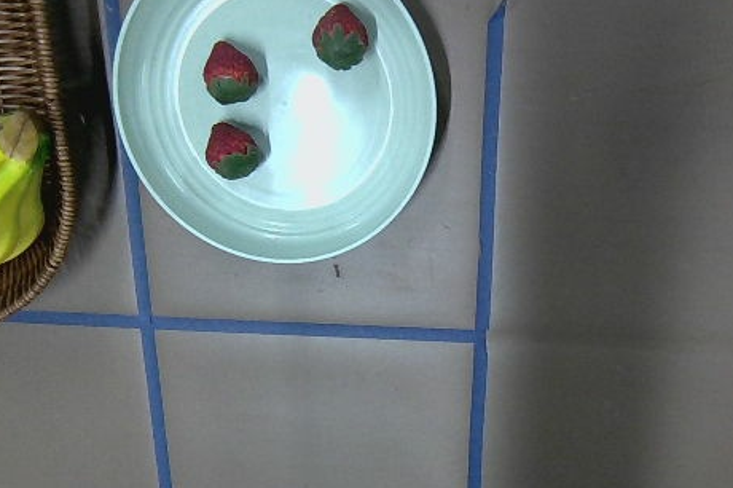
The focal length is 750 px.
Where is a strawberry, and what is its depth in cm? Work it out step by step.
Position in the image: (340, 35)
Edge pixels: (320, 19), (360, 59)
Apparent size = sqrt((360 - 320)**2 + (59 - 19)**2) = 57 px
Physical size ~ 3.3 cm
Distance from the camera = focal length * physical size / apparent size = 750 * 3.3 / 57 = 43.4 cm
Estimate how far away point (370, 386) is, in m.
0.548
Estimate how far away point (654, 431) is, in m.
0.550
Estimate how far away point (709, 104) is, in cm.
46.6
